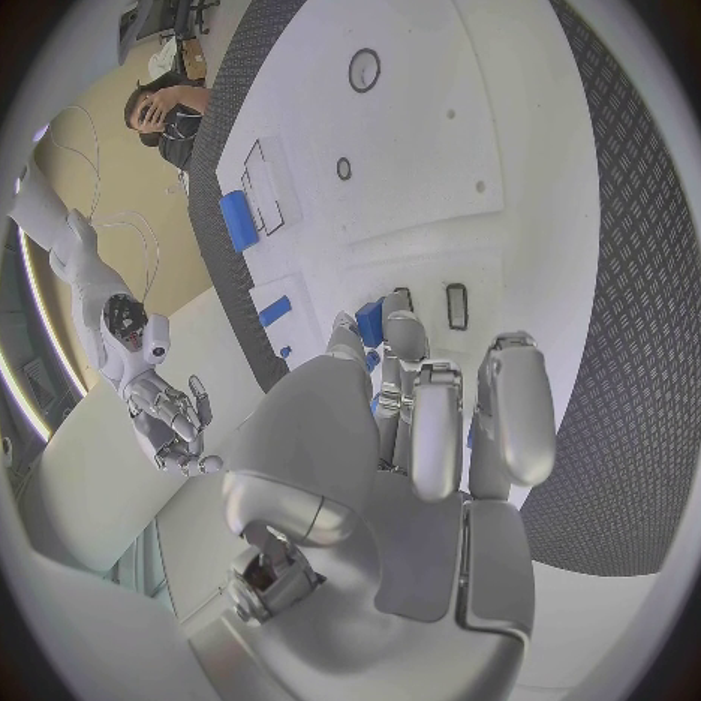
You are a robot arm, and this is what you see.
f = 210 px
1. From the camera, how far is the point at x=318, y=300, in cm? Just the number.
19.0
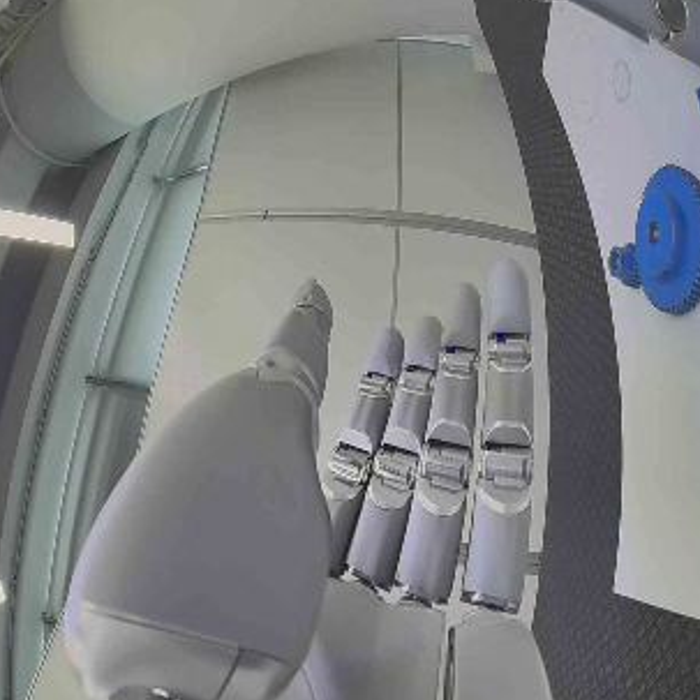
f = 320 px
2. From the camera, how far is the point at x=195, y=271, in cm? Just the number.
102.0
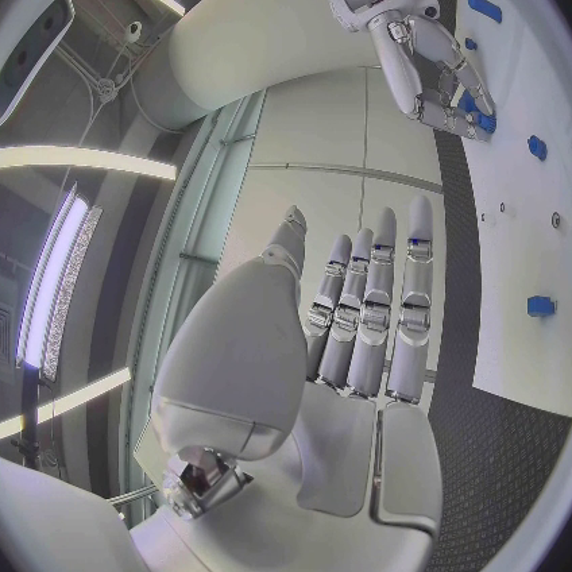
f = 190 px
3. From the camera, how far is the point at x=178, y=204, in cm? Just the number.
150.4
